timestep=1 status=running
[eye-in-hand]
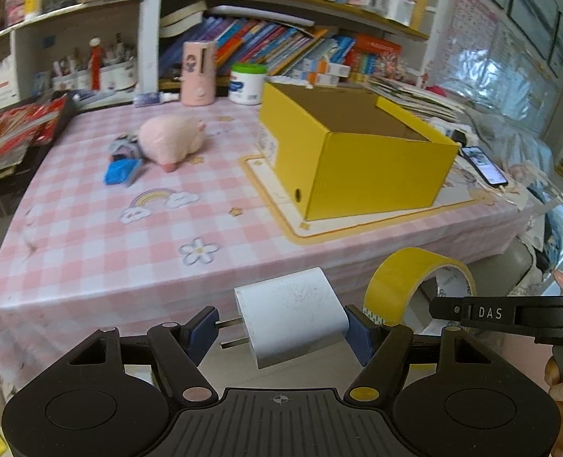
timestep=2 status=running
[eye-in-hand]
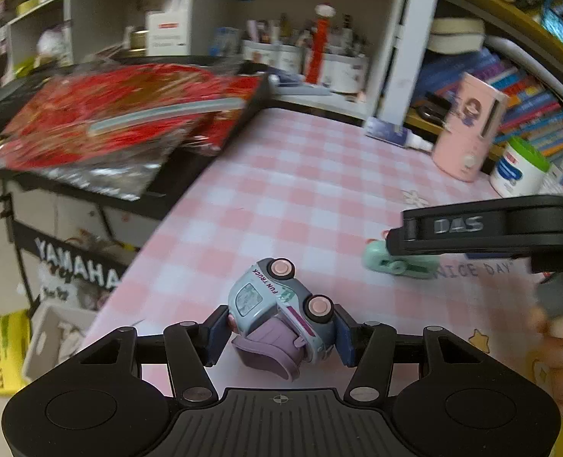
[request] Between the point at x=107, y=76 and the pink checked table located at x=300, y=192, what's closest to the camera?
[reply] The pink checked table located at x=300, y=192
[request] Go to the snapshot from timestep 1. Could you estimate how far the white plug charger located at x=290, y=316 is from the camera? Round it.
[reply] 5 in
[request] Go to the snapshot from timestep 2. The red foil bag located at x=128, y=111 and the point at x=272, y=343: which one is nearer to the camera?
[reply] The point at x=272, y=343
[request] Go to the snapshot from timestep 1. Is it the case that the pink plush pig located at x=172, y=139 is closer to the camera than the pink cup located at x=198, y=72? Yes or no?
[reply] Yes
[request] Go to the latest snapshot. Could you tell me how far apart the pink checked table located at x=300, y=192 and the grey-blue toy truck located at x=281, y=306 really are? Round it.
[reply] 8 in
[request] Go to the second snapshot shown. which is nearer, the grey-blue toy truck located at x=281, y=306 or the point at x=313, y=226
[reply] The grey-blue toy truck located at x=281, y=306
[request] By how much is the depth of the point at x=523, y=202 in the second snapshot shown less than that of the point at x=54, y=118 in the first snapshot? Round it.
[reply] 13 in
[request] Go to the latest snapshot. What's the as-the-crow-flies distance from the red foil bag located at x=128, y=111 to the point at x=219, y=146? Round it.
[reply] 4 in
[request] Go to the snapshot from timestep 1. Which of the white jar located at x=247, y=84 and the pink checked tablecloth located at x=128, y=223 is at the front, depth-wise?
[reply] The pink checked tablecloth
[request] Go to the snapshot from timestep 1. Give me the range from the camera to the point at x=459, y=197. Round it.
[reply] 19 in
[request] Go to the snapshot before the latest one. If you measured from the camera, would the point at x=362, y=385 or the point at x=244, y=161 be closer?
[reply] The point at x=362, y=385
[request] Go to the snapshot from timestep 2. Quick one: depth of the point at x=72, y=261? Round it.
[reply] 26 in
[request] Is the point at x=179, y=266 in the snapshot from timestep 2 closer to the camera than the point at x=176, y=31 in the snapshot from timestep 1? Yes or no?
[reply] Yes
